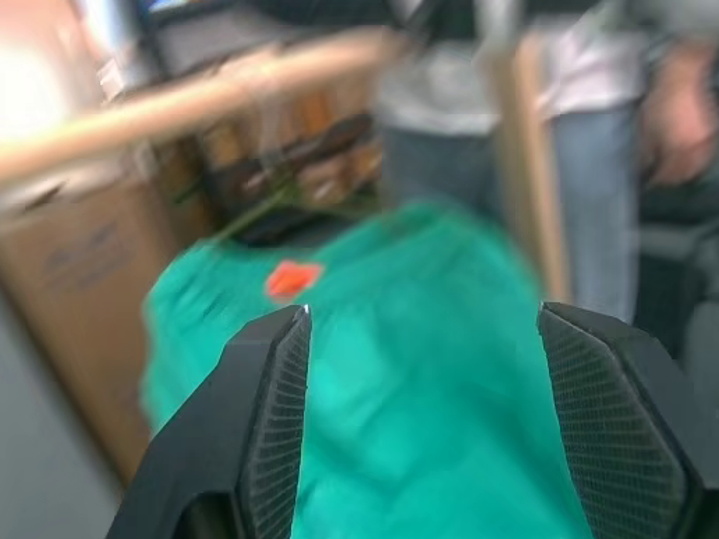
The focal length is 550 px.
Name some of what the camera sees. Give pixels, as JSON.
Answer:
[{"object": "person", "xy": [562, 20]}, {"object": "wooden rail", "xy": [216, 95]}, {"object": "shorts", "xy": [410, 465]}]

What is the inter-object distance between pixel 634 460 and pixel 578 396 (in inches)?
0.77

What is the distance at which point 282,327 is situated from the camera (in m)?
0.088

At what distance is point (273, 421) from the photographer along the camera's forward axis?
0.074 m

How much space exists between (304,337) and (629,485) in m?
0.056

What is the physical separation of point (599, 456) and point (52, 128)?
0.333m

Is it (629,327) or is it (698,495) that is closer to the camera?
(698,495)

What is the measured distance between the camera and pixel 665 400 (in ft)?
0.219

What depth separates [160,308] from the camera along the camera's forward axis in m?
0.407

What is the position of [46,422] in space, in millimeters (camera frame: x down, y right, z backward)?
(252, -513, -913)

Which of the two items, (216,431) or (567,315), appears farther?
(567,315)

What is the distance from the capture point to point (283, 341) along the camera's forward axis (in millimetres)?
84

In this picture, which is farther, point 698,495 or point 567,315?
point 567,315

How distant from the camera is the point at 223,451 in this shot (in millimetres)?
65

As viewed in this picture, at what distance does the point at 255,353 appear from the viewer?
3.14 inches

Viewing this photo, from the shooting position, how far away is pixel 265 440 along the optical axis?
0.070m

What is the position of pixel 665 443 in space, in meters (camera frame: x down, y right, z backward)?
(0.021, 0.036, -0.063)
